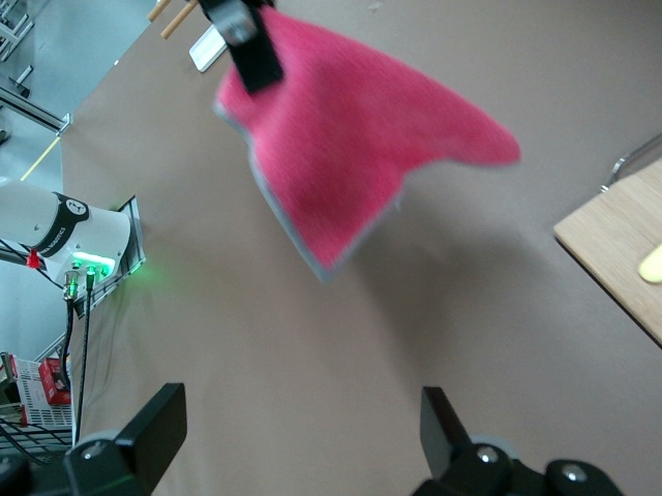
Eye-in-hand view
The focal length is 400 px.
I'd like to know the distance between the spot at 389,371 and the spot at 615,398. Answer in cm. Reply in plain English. Around 22.3 centimetres, point to point.
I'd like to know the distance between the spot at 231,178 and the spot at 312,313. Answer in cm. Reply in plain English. Around 33.5 centimetres, point to point.
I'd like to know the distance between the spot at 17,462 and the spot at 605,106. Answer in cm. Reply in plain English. Around 56.2 centimetres, point to point.
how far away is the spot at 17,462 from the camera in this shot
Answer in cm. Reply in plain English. It's roughly 9.9 centimetres from the lens.
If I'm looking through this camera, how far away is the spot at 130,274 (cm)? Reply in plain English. Looks like 81.4 centimetres.
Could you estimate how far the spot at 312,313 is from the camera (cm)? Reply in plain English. About 55.7 centimetres from the camera.
